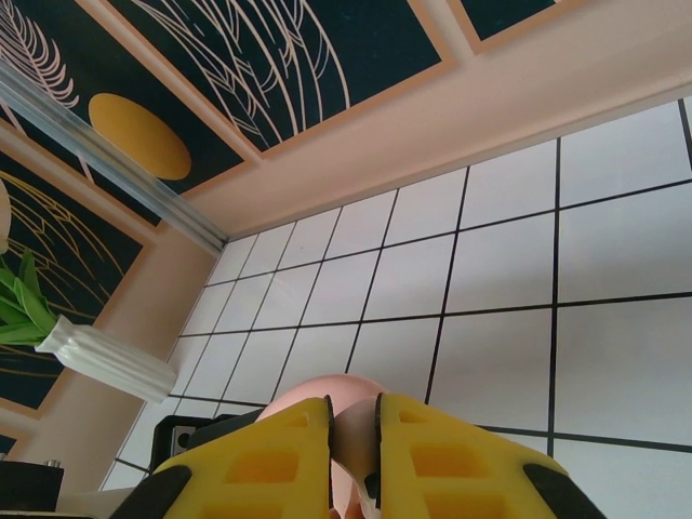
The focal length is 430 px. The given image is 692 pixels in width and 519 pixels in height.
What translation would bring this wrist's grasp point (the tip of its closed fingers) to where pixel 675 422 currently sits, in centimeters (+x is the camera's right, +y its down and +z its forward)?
(19.1, 5.8, 15.5)

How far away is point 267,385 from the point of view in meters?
0.503

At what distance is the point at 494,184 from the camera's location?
0.455m

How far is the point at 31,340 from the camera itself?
1.741 ft

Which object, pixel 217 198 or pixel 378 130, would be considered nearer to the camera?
pixel 378 130

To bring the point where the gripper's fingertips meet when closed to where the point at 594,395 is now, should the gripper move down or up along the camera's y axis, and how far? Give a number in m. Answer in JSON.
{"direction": "down", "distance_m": 0.053}

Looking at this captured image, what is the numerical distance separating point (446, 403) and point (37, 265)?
2.147 ft

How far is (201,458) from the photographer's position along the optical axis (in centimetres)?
6.6

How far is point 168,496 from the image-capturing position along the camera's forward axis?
0.185ft

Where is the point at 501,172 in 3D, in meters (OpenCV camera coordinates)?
(0.168, -0.099, 0.459)

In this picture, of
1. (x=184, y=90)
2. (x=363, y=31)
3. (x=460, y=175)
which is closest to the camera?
(x=363, y=31)

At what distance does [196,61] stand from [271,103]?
106 mm

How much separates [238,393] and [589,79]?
0.520 meters

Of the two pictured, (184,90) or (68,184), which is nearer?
(184,90)

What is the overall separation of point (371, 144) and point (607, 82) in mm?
272

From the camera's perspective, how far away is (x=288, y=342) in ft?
1.730

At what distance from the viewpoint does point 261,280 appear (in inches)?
25.90

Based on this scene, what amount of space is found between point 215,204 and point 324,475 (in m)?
0.793

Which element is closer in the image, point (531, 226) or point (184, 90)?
point (531, 226)

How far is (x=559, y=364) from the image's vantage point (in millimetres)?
308

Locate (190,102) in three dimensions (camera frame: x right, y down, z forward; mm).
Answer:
(-219, -229, 602)

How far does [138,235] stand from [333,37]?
20.73 inches

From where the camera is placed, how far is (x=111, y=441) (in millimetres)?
653

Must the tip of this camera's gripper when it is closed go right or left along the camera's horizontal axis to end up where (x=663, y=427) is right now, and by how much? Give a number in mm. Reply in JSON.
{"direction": "right", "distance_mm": 186}

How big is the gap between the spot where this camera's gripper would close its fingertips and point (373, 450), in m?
0.007

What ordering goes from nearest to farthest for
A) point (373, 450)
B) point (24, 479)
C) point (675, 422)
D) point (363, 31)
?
point (373, 450)
point (24, 479)
point (675, 422)
point (363, 31)

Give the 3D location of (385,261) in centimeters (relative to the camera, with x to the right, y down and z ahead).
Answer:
(4.6, -0.3, 49.9)
